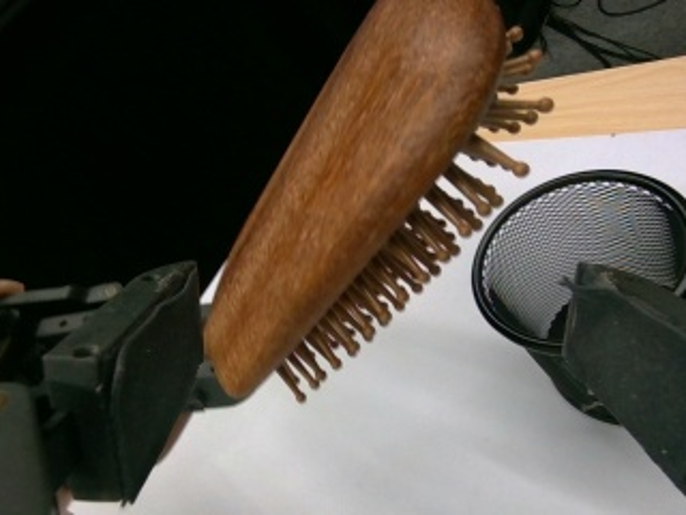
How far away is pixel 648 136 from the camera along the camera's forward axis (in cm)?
32.0

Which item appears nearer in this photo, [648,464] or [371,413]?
[648,464]

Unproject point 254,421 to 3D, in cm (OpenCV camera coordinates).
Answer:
(-7.6, 14.1, 40.0)

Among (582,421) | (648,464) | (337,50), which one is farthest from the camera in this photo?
(337,50)

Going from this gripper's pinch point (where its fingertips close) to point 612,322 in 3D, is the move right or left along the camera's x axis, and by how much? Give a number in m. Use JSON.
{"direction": "right", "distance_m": 0.038}

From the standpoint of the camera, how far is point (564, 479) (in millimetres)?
237

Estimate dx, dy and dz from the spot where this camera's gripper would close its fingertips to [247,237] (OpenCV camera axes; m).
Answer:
(-0.034, -0.012, 0.014)

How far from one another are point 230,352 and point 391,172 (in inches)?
2.82

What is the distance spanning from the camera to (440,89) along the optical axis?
3.08 inches

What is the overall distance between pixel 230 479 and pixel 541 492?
24.5 cm

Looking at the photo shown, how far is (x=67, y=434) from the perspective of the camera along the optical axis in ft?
0.199

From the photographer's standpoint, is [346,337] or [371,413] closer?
[346,337]

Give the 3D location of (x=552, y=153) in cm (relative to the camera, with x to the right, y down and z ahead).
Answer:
(16.4, -8.2, 36.5)

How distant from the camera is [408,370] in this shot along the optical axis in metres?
0.333

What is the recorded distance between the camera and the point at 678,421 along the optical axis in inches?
2.71

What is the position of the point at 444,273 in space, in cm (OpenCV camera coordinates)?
(7.9, 1.2, 36.4)

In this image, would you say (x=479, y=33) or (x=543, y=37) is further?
(x=543, y=37)

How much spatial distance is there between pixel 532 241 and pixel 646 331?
16.9cm

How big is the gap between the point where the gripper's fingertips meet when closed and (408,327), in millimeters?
250

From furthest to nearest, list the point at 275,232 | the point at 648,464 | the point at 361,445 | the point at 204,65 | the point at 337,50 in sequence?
the point at 337,50 > the point at 204,65 > the point at 361,445 > the point at 648,464 > the point at 275,232

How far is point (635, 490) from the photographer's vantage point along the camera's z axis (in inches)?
8.55

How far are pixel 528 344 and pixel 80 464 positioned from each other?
0.544ft

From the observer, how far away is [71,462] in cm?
6.2

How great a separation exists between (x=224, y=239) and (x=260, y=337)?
1319 mm

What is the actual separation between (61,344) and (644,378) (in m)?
0.088

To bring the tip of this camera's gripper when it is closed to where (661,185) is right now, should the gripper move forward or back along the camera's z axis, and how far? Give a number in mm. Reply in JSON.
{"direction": "forward", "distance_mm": 75}

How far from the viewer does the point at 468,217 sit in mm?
98
